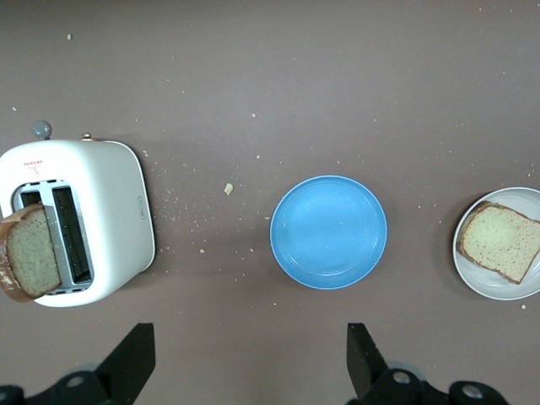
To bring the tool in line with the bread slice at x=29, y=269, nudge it left.
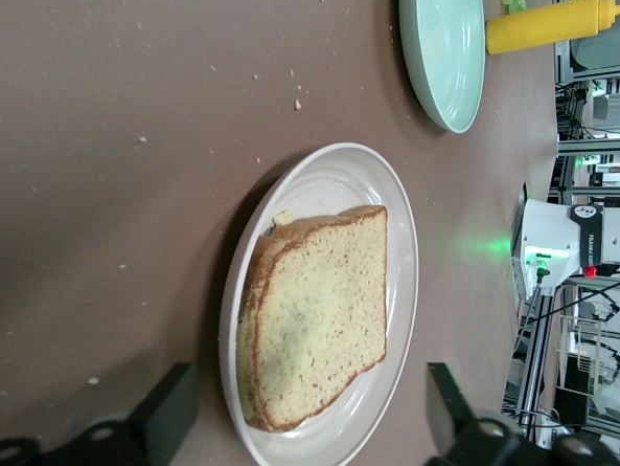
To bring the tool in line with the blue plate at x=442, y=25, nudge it right.
